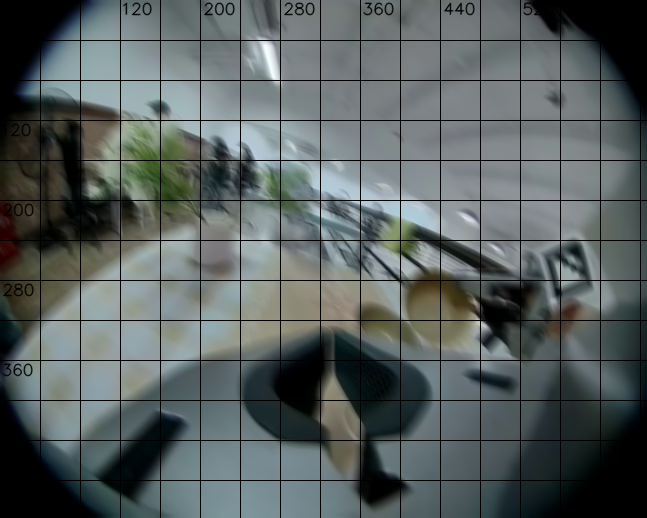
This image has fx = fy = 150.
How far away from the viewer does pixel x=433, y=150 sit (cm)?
274 cm
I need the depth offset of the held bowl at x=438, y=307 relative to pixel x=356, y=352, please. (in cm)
14 cm
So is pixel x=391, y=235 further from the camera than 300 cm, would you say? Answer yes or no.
no
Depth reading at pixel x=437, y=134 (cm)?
225 cm
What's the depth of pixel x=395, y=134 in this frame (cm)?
271 cm
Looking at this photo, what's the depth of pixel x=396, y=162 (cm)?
310 cm
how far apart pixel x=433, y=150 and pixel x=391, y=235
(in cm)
352 cm
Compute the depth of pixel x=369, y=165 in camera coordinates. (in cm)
320 cm
